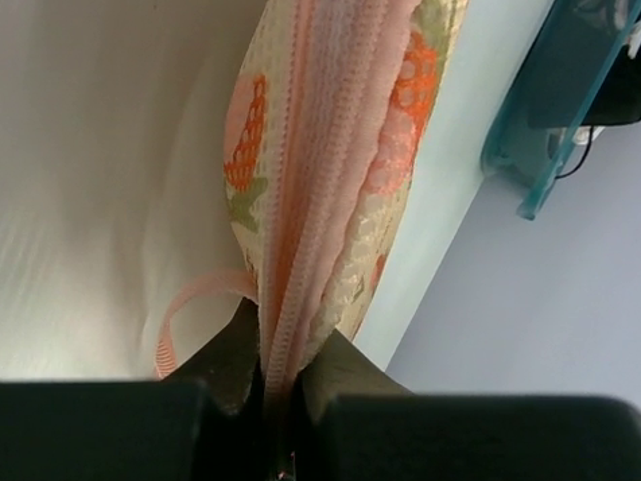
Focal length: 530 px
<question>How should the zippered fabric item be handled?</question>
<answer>Gently, without snagging the zipper</answer>
<question>What depth does the camera see the laundry bag at (365, 85) at? Tell me briefly.</question>
<answer>Roughly 3.1 inches.</answer>
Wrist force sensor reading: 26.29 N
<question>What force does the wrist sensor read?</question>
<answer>The wrist sensor reads 26.29 N.</answer>
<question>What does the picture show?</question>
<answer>A gripper holds a patterned fabric item with a pink zipper over a pale surface, with a teal container holding dark and white items nearby.</answer>
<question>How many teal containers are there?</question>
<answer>Just one</answer>
